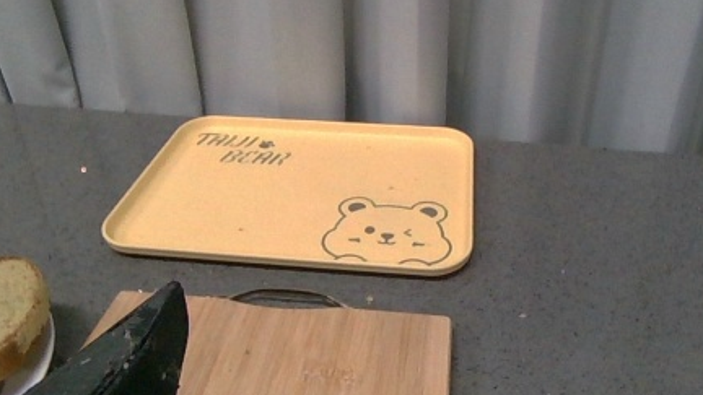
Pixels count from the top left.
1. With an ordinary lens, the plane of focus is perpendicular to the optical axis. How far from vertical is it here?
33 deg.
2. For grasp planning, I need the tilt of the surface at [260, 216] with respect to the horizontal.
0 deg.
